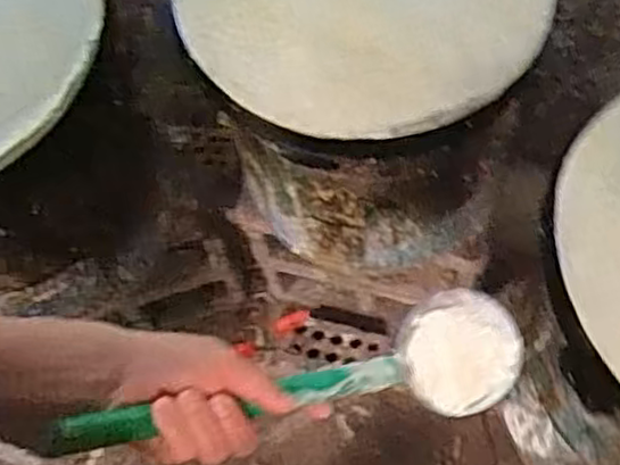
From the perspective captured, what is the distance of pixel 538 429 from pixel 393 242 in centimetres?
29.3

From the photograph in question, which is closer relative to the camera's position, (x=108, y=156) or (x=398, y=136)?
(x=398, y=136)

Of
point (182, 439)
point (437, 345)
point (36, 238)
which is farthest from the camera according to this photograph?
point (36, 238)

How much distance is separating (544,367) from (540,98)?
0.711 meters

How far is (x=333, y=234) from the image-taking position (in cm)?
95.5

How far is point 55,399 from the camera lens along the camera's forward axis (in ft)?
1.584

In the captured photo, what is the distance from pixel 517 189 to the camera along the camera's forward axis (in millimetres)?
1524

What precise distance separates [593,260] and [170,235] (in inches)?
27.57

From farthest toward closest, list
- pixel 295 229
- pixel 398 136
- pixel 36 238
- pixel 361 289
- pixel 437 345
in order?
pixel 361 289 > pixel 295 229 > pixel 36 238 > pixel 398 136 > pixel 437 345

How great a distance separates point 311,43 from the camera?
763 mm

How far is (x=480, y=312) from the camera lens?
1.995 ft

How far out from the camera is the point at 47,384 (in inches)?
19.07

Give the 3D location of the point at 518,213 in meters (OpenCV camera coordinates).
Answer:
(0.407, -0.037, 1.475)

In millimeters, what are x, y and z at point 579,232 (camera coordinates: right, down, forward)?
(234, 1, 646)

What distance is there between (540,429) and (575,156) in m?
0.325

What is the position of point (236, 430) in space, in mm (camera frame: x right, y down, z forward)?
(-43, 120, 498)

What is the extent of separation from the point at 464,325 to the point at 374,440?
0.874 meters

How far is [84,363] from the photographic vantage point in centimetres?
48.7

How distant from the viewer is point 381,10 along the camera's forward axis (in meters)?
0.761

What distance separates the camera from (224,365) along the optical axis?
498mm

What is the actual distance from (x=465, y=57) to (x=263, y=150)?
263 mm

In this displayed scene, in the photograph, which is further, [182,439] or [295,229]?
[295,229]
